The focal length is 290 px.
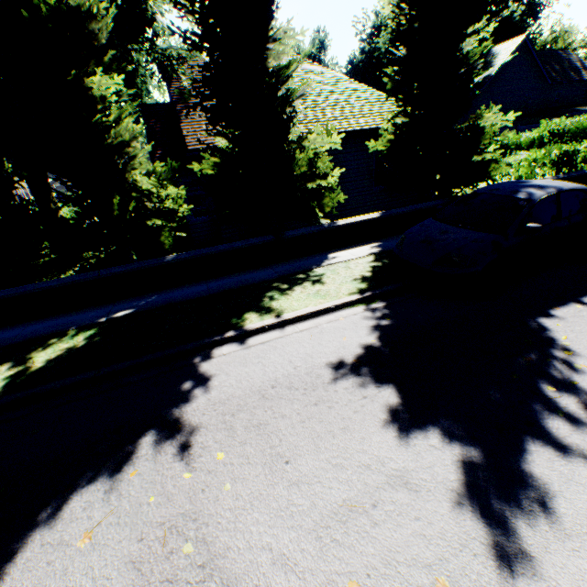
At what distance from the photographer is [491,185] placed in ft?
21.3

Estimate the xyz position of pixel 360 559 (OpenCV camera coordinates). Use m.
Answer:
(0.50, 1.98, 2.18)

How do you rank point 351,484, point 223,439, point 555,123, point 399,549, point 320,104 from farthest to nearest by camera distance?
point 555,123 → point 320,104 → point 223,439 → point 351,484 → point 399,549

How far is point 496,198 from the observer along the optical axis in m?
5.90

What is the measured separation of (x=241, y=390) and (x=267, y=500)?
153 cm

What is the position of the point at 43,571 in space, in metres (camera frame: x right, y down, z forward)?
(-2.01, 2.24, 2.36)

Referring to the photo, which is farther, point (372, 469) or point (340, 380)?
point (340, 380)

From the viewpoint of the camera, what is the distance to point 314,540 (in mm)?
2324

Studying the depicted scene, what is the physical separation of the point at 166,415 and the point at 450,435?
332cm

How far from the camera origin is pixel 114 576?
89.6 inches

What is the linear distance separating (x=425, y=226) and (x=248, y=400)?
16.7 ft

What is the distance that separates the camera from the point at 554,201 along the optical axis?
5.59 m

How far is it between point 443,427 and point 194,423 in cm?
283

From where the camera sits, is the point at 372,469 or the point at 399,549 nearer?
the point at 399,549

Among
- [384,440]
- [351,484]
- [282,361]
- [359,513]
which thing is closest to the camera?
[359,513]

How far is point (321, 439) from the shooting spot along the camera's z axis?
10.3 ft

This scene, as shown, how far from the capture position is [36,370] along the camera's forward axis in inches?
193

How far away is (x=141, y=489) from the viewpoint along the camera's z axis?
289 cm

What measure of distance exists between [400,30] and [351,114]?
3555 millimetres

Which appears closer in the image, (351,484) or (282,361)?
(351,484)

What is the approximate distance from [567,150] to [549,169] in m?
0.81

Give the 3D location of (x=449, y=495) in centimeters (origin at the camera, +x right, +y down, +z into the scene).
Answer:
(133, 172, 249)

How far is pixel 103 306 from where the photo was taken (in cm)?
709
